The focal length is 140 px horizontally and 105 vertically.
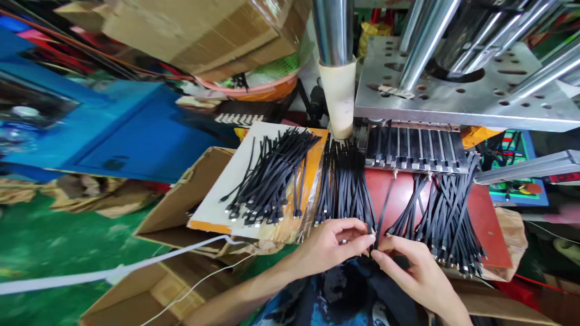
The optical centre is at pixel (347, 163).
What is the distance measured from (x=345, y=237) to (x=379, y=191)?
0.16m

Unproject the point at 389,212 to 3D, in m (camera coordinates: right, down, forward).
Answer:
(0.099, 0.155, 0.335)

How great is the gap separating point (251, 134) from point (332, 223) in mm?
418

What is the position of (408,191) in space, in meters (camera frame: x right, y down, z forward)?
(0.156, 0.099, 0.362)

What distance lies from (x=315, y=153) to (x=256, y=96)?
38.0cm

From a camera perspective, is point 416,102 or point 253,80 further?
point 253,80

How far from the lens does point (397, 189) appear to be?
0.36 metres

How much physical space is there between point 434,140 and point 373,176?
0.585ft

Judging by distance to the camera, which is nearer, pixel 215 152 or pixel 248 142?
pixel 248 142

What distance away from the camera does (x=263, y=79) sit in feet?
1.63

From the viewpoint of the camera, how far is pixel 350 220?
0.727 feet

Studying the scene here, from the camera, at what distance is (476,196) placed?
13.80 inches

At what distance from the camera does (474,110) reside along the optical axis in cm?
17.2

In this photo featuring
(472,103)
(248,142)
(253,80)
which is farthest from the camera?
(253,80)

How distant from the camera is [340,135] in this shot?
1.321 feet

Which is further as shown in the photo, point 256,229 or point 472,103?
point 256,229

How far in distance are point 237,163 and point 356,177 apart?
1.091ft

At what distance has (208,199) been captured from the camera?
346mm

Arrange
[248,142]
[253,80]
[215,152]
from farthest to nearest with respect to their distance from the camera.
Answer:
[215,152] > [253,80] > [248,142]

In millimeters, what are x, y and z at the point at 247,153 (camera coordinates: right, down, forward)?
(-285, -33, 405)

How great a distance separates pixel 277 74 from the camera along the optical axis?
1.637ft

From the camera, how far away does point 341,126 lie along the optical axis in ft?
1.21

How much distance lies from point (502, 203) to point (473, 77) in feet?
2.10
